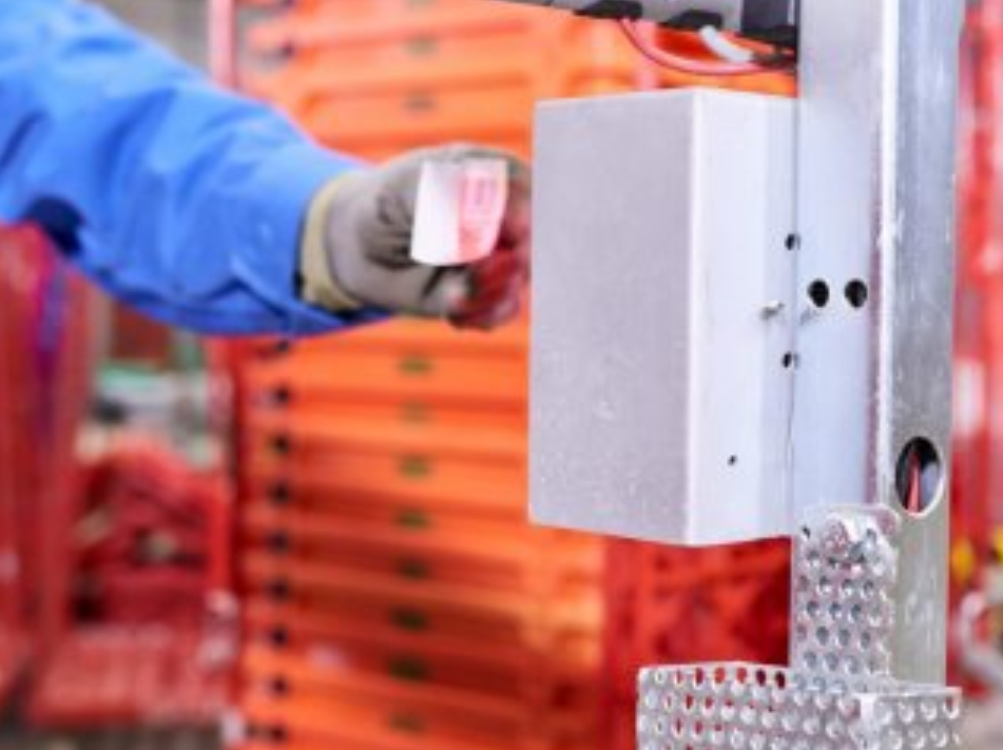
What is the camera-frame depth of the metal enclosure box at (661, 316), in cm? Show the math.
Edge pixels: (664, 90), (658, 543)
Physical size parallel to the image plane ≈ 32.5 cm
Size in pixels = sqrt((664 - 658)^2 + (543 - 90)^2) = 453 px
Focal length ≈ 1760 px
Distance = focal length * physical size / size in pixels = 1760 * 32.5 / 453 = 126.3 cm
